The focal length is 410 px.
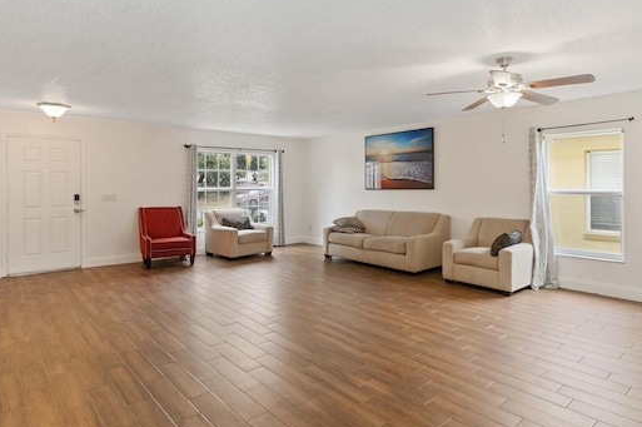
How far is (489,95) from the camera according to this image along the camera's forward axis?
11.9 feet

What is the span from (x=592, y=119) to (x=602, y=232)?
55.3 inches

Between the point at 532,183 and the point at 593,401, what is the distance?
3.42 m

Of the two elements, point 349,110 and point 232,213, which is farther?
point 232,213

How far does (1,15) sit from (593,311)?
5610 mm

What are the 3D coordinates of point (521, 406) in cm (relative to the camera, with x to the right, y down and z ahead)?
(119, 114, 241)

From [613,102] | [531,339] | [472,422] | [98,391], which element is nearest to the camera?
[472,422]

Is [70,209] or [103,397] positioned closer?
[103,397]

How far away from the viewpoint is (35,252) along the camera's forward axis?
620cm

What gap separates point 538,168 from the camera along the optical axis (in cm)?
525

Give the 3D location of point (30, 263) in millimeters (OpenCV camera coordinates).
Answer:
(-4308, 735, 6170)

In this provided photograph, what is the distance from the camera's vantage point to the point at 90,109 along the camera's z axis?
5.69 metres

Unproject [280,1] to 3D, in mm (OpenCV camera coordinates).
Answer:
(-232, -1235, 2325)

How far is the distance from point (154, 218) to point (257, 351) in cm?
458

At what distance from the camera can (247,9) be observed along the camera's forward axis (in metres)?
2.42

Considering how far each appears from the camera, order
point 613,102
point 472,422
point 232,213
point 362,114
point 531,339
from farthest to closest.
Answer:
point 232,213 → point 362,114 → point 613,102 → point 531,339 → point 472,422

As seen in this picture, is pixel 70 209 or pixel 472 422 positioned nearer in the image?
pixel 472 422

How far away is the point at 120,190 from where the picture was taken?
688 cm

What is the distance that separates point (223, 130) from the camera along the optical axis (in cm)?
782

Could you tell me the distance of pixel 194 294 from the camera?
495 centimetres

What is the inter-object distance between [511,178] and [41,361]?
5.64m

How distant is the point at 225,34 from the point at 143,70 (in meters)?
1.32

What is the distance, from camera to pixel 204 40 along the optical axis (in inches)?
117
